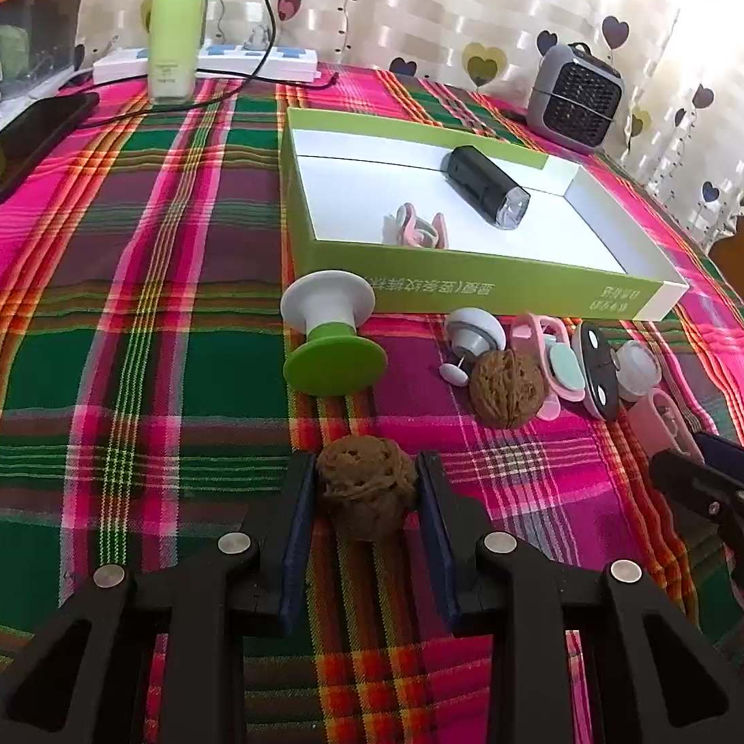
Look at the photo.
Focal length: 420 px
Input: camera to the green bottle distance pls
(Unit: inches)
Output: 9.0 inches.
Input: What's the actual width across the walnut at (370, 494), in inches?
Output: 0.9 inches.
Input: So how far away from us is the walnut at (370, 494) in this picture, in inches?
Output: 4.0 inches.
Input: distance camera the grey heater
(Unit: inches)
Output: 15.2 inches.
